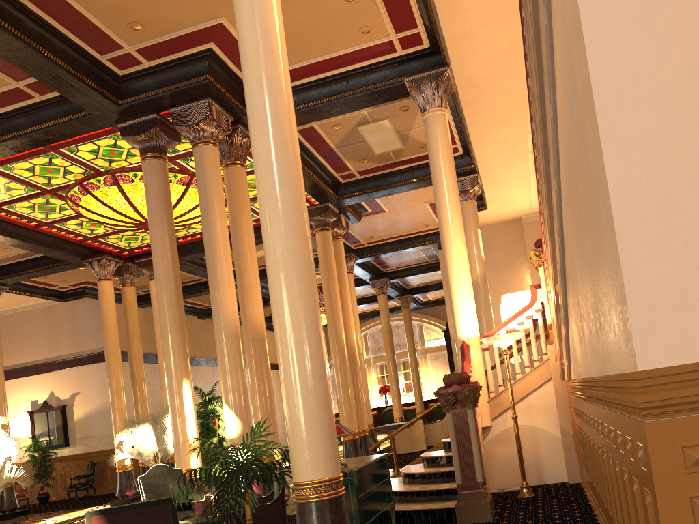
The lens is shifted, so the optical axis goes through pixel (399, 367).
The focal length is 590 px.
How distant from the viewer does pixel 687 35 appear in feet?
7.78

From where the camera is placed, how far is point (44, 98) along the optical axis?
8042mm

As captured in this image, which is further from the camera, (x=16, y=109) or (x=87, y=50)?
(x=16, y=109)

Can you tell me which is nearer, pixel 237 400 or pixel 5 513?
pixel 237 400

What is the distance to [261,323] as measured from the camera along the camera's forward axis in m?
8.96

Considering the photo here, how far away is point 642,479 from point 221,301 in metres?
6.64

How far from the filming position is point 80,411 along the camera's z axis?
18.4 metres

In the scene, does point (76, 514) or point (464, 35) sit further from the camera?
point (76, 514)

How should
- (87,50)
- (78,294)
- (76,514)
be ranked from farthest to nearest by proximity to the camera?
(78,294)
(76,514)
(87,50)

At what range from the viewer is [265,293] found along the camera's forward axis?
67.8 feet

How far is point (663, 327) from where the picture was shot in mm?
2358

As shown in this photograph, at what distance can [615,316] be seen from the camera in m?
2.76

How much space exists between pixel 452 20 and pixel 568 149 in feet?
17.9

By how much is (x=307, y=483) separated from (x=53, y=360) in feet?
58.5

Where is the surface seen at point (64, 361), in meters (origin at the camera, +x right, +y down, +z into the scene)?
(-10.38, -0.18, 18.56)

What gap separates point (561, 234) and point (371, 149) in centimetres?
727

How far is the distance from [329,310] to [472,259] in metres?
3.21

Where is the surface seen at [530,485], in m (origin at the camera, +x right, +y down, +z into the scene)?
(1.84, 1.59, 8.03)

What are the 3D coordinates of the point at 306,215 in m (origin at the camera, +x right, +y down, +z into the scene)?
(-0.67, -1.12, 4.35)

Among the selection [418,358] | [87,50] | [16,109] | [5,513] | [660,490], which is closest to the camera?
[660,490]

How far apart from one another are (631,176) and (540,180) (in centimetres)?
312

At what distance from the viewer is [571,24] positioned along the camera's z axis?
2.74 meters

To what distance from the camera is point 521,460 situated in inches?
287
